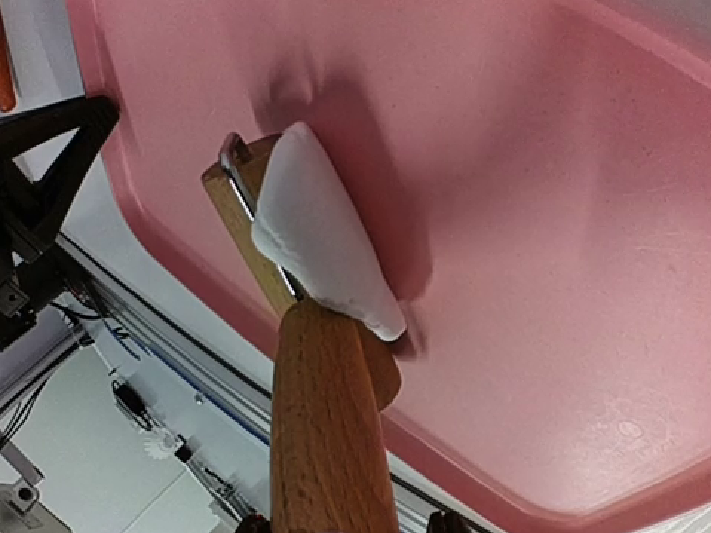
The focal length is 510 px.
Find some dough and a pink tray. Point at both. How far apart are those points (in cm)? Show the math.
Dough: pixel (322, 235), depth ≈ 13.7 cm
Pink tray: pixel (612, 214), depth ≈ 10.7 cm
Gap in the image plane ≈ 6.8 cm
Depth gap = 13.7 − 10.7 = 3.0 cm
Total distance = √(gap in the image plane² + depth gap²) = √(6.8² + 3.0²) = 7.4 cm
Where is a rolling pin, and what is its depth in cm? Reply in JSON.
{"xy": [331, 437], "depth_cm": 10.0}
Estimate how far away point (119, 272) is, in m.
0.430
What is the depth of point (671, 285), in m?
0.107
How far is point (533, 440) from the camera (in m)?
0.182
